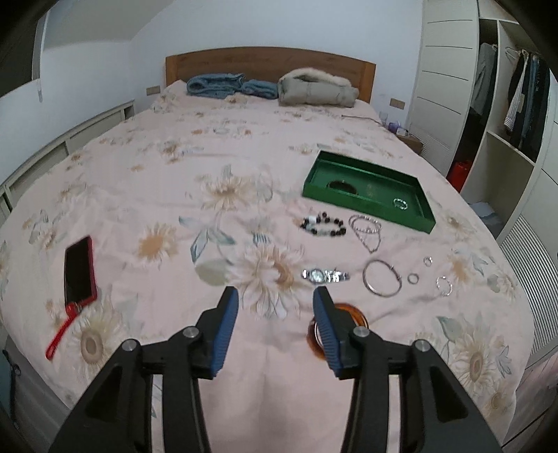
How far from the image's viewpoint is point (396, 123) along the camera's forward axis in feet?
4.910

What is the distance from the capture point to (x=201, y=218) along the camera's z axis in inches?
14.17

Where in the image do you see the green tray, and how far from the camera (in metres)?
(366, 202), 0.397 metres

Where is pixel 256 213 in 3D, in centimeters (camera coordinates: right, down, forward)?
(-3.5, -3.8, 38.2)

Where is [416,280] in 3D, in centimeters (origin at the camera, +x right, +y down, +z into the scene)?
(23.3, 7.6, 29.4)

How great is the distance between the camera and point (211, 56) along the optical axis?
130.4cm

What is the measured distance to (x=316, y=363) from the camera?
207 millimetres

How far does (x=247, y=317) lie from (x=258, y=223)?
0.554 feet

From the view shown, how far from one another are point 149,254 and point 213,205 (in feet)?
0.502

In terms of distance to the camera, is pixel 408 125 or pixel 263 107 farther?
pixel 408 125

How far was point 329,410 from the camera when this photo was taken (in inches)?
6.48

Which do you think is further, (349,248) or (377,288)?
(349,248)

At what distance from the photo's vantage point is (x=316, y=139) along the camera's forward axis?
2.402 feet

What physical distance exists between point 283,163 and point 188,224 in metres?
0.314

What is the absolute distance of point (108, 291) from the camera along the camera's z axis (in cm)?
23.5

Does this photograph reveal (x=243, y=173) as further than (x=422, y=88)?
No

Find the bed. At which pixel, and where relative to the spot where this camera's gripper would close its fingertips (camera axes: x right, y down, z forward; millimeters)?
(146, 167), offset (-370, -227, 382)

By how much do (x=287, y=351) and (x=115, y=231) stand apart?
360 mm

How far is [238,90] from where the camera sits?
1.281 metres
